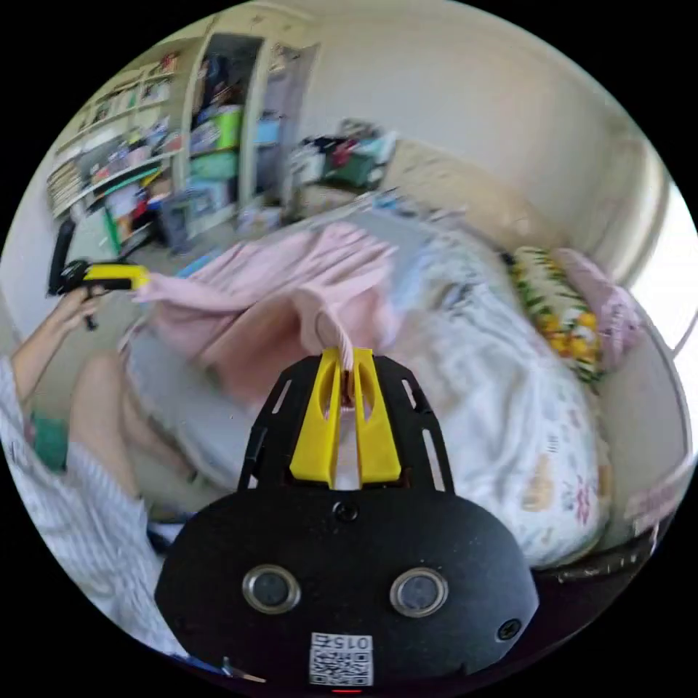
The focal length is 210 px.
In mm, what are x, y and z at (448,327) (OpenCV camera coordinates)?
(212, -63, 431)

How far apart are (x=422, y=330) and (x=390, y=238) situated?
36.63 inches

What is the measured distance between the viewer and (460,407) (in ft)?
1.09

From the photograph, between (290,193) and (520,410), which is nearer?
(520,410)

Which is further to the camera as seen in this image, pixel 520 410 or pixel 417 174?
pixel 417 174

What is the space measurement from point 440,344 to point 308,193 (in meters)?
2.28

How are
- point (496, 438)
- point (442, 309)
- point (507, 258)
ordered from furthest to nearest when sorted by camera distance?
point (507, 258) > point (442, 309) > point (496, 438)

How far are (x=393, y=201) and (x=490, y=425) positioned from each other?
6.682 feet

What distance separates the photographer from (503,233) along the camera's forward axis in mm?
1750

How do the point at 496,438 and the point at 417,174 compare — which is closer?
the point at 496,438

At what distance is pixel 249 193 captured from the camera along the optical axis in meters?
1.94

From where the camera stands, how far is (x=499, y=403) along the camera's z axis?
323mm

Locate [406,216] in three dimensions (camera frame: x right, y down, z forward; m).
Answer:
(0.474, -1.229, 1.553)

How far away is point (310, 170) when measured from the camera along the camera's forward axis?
167.9 cm

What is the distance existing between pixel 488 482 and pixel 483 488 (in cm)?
1.5

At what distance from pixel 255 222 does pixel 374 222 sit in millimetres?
1536

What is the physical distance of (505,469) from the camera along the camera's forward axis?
0.951ft

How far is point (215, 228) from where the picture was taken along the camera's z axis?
1.84 meters

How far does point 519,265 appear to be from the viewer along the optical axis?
128.8cm

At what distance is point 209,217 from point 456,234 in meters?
2.69

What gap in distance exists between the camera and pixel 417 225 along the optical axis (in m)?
1.44

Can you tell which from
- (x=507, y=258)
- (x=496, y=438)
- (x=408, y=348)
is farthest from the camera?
(x=507, y=258)

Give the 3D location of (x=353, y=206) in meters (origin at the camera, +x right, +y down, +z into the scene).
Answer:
(0.005, -1.194, 1.416)
